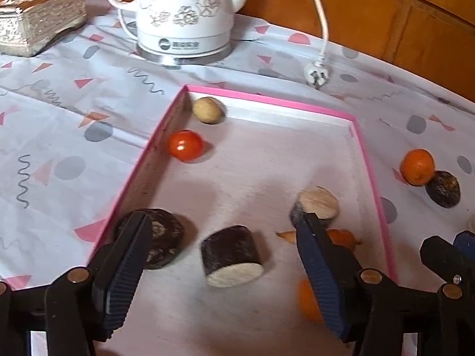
the tomato located at column 187, row 145 est. width (mm): 30
farther item, the small potato located at column 205, row 109 vs the tissue box located at column 27, row 20: tissue box
the tomato located at column 187, row 145 or the white electric kettle located at column 187, row 0 in front: tomato
